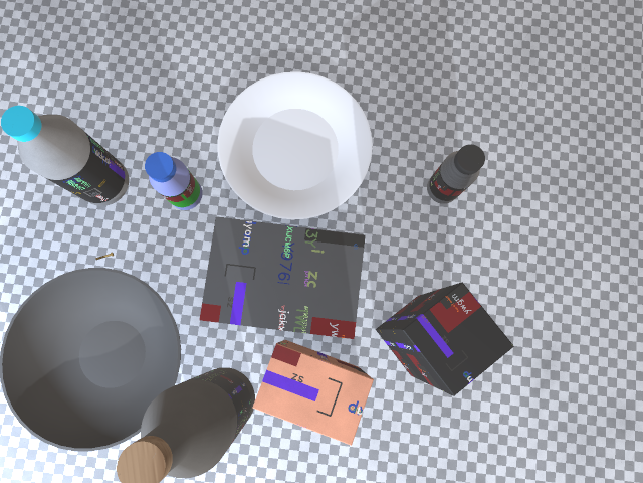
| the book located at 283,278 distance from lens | 0.621 m |
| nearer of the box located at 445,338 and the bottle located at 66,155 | the box |
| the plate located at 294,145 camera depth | 0.666 m |
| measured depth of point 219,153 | 0.643 m |
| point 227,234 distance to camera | 0.629 m |
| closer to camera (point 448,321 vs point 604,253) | point 448,321 |
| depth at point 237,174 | 0.646 m |
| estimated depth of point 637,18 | 0.709 m |
